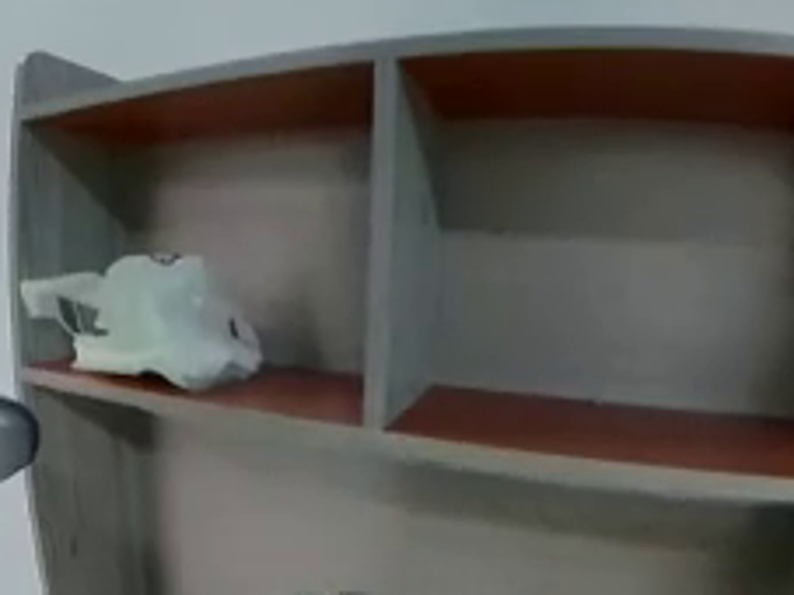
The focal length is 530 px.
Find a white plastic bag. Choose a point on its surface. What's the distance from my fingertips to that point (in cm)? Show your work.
Where the fingertips would meet: pixel (314, 592), depth ≈ 10.7 cm
White plastic bag: pixel (152, 313), depth ≈ 34.7 cm
Forward = object depth - fingertip depth = 34.7 - 10.7 = 24.0 cm
Right of the fingertips ≈ -12.6 cm
Down from the fingertips ≈ -7.4 cm
Distance = √(forward² + right² + down²) = √(24.0² + (-12.6)² + (-7.4)²) = 28.1 cm
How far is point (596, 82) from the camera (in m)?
0.270
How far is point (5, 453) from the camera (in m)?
0.156
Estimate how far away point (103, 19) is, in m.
0.497
